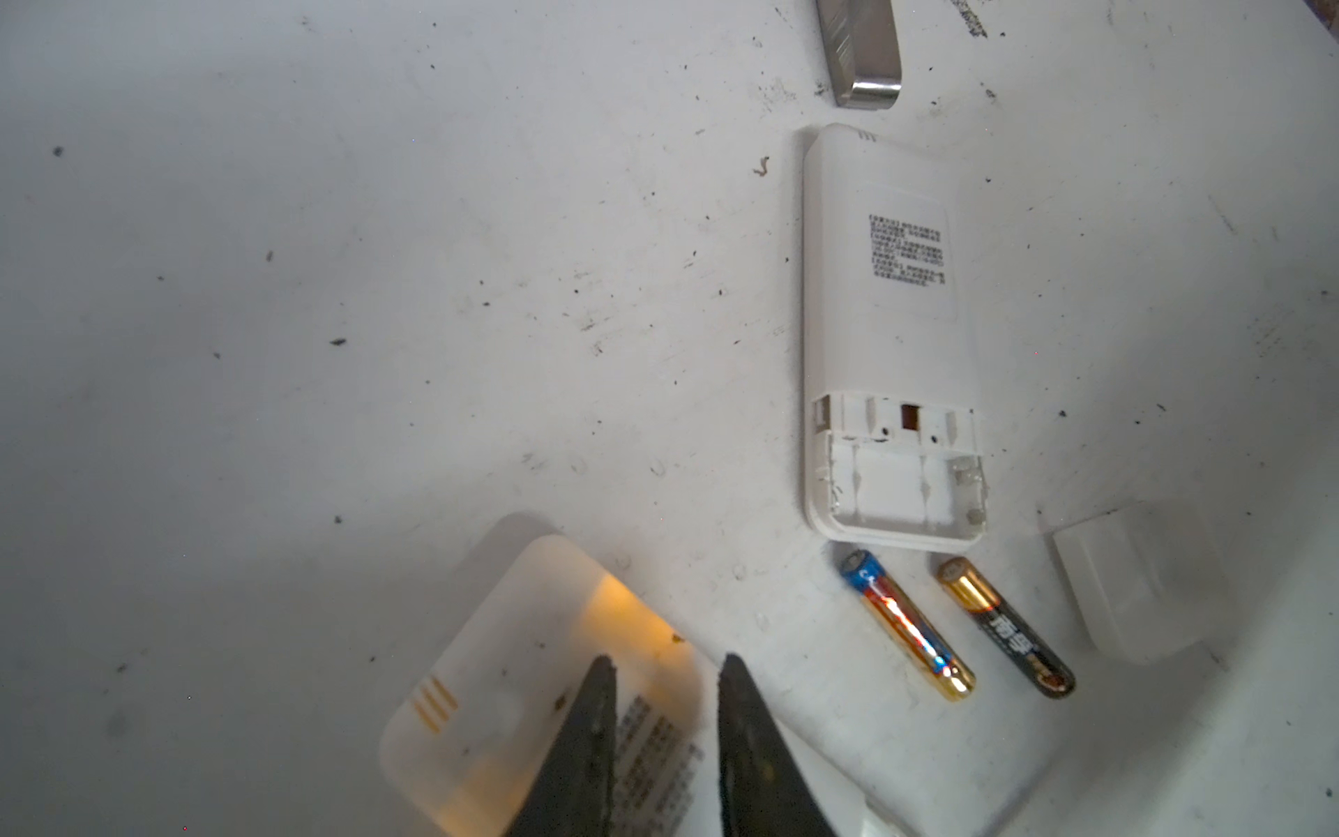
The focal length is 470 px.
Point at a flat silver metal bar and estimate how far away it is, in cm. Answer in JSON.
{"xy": [863, 59], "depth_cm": 17.1}
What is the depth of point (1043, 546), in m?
0.151
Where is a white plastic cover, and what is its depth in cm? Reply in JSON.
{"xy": [1137, 580], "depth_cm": 14.8}
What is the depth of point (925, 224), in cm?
15.0
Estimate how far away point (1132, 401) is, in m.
0.174
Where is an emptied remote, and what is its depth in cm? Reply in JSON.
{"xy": [880, 325], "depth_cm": 13.7}
